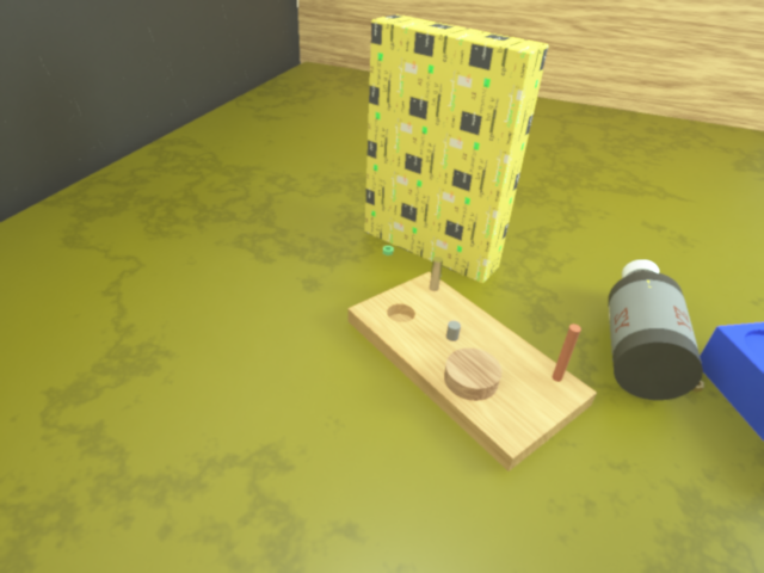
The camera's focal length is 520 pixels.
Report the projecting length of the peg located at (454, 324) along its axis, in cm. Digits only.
1.3

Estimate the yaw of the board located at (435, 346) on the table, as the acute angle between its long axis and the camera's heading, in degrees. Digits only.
40

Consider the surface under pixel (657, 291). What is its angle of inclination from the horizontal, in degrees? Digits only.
6

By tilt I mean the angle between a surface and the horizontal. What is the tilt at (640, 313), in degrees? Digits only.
34

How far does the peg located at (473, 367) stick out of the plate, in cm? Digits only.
1.3

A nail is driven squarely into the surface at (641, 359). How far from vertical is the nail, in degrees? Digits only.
90

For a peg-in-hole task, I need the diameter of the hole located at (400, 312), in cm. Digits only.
2.4

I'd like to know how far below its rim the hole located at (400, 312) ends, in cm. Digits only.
1.1

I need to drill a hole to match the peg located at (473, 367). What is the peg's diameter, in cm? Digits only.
3.9

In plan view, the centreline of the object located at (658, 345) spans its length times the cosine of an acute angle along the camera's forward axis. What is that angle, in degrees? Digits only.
14

